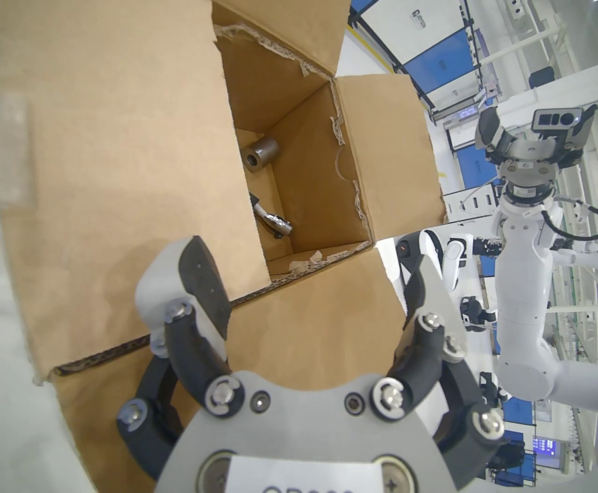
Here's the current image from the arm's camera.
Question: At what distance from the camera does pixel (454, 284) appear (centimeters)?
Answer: 204.5 cm

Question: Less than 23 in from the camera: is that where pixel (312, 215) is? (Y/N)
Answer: Y

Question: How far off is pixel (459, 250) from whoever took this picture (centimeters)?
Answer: 196.8 cm

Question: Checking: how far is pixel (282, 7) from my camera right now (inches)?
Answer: 7.8 in

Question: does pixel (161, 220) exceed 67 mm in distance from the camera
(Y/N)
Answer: Y

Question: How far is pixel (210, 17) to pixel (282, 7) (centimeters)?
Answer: 8.5 cm

